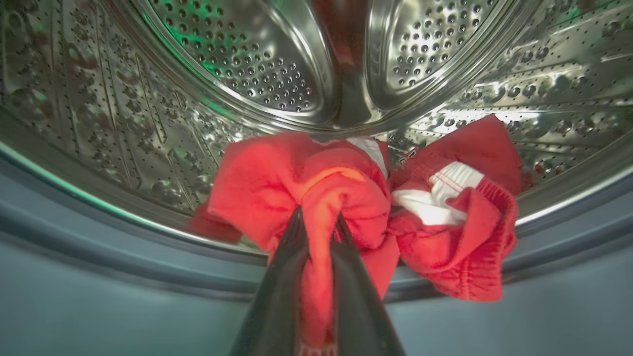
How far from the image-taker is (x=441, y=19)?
0.922 feet

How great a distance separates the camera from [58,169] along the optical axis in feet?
0.404

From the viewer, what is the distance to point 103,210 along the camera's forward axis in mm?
131

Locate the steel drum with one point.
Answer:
[247,65]

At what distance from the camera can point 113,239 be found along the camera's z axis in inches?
5.08

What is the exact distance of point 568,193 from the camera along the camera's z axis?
114 mm

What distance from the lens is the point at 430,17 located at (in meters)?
0.282

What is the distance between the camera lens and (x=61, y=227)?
114mm

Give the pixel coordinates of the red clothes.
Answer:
(444, 238)

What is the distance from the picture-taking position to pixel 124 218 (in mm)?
137
